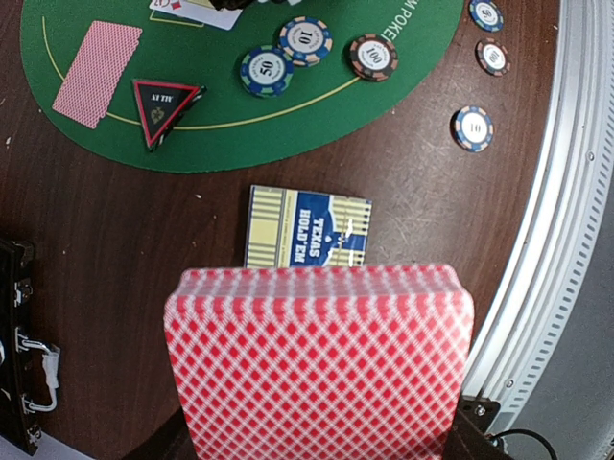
Measured from the camera, the closer of the spot at pixel (274, 63) and the spot at pixel (577, 316) is the spot at pixel (274, 63).
The distance between the camera and the spot at pixel (507, 425) comes out to 0.31 meters.
The z-distance from the camera to the spot at pixel (504, 424) is 0.31 meters.
Of the spot at pixel (349, 260) and the spot at pixel (465, 386), the one with the larger depth is the spot at pixel (465, 386).
The distance from the spot at pixel (274, 63) to the spot at pixel (92, 406) is 0.39 meters.
